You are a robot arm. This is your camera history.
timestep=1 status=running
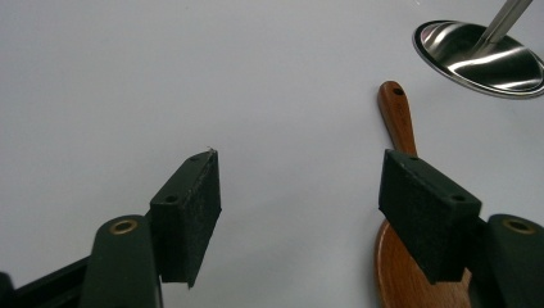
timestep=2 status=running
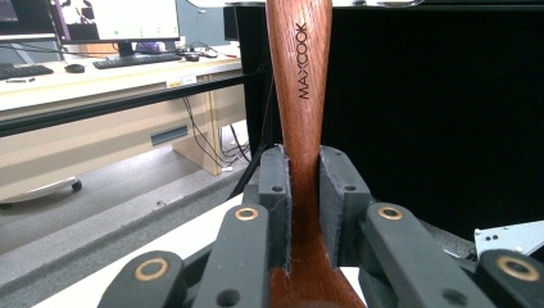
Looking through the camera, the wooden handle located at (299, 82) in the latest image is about 4 inches away.
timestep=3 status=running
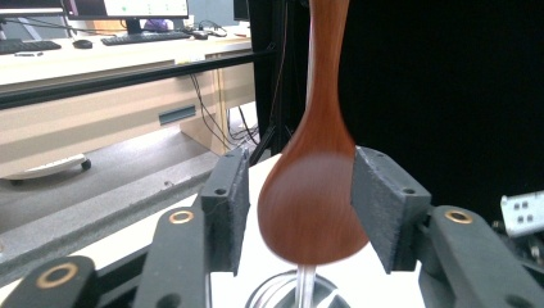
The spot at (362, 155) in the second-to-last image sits 50 inches from the camera.
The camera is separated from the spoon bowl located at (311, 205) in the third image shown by 7 inches.
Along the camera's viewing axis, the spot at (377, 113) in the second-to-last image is 45 inches out.
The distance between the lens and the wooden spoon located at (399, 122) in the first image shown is 9 inches.
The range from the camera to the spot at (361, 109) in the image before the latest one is 47 inches.
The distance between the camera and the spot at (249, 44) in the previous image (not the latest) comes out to 53 inches.
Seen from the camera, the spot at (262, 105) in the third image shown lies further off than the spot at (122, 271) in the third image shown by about 59 inches.
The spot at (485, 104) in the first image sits 10 inches from the camera.
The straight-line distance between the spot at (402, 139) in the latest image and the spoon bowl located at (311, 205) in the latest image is 43 inches.
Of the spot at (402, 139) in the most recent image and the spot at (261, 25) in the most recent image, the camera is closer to the spot at (402, 139) in the most recent image.
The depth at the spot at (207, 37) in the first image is 11 inches.
